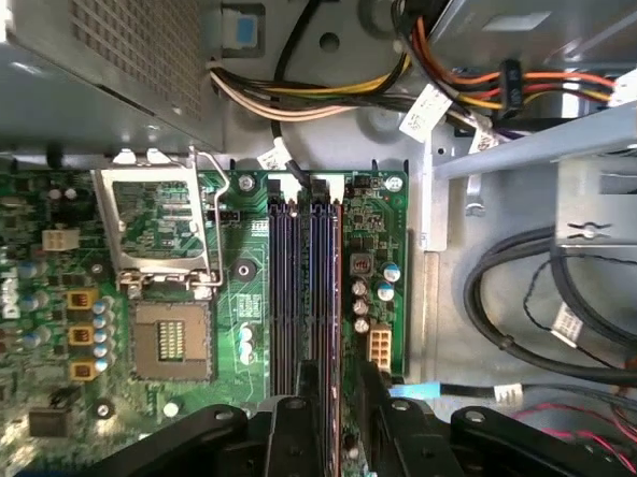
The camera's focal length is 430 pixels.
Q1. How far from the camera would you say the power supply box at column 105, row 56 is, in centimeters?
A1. ~9.6 cm

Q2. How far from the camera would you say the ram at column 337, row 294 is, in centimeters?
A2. ~20.0 cm

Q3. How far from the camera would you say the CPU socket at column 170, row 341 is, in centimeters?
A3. ~21.5 cm

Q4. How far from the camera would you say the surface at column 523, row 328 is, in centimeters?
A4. ~23.0 cm

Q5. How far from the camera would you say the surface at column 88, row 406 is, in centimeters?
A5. ~21.9 cm

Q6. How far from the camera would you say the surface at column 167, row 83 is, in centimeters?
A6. ~13.7 cm

